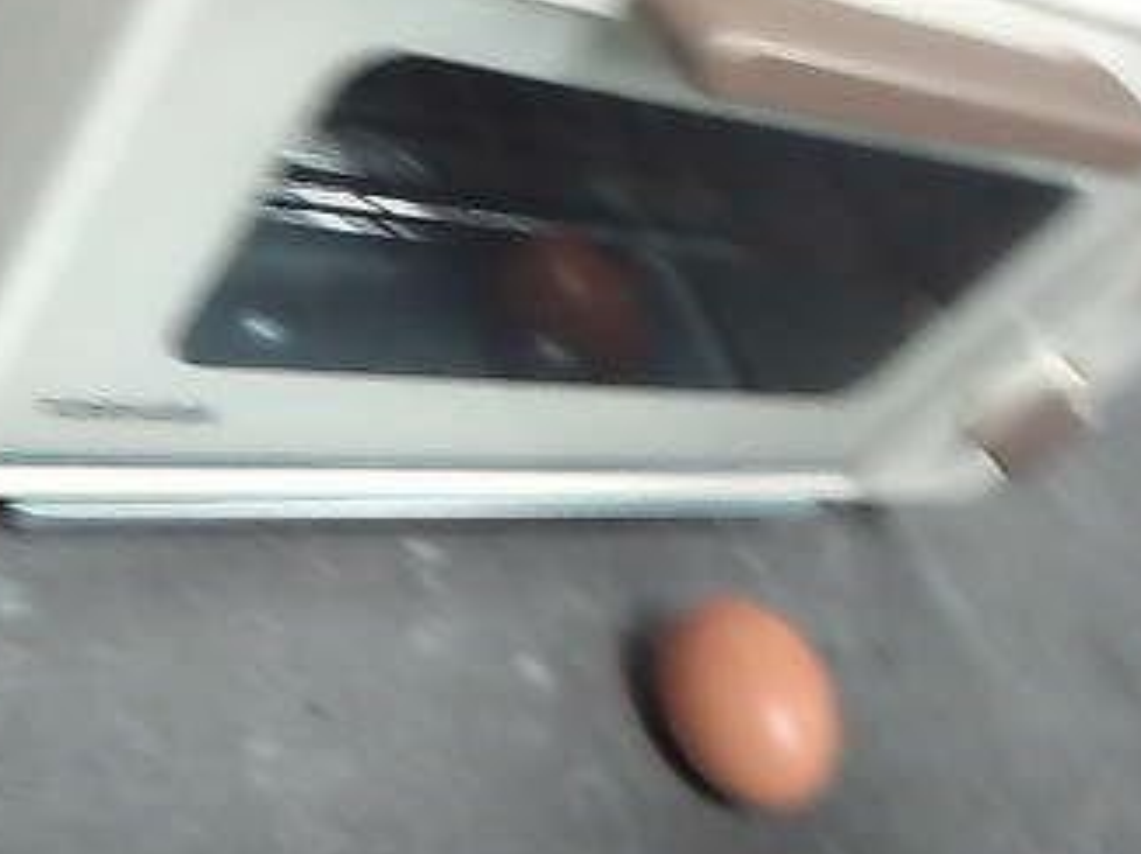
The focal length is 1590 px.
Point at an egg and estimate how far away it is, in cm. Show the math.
Location: (747, 698)
Edge pixels: (672, 626), (825, 779)
Size in the image = sqrt((825 - 672)^2 + (779 - 626)^2) = 216 px
True size: about 5.7 cm
Depth = focal length * true size / size in the image = 1590 * 5.7 / 216 = 42.0 cm
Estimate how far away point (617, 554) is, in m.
0.476
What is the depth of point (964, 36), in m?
0.305
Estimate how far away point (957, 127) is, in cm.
29.9
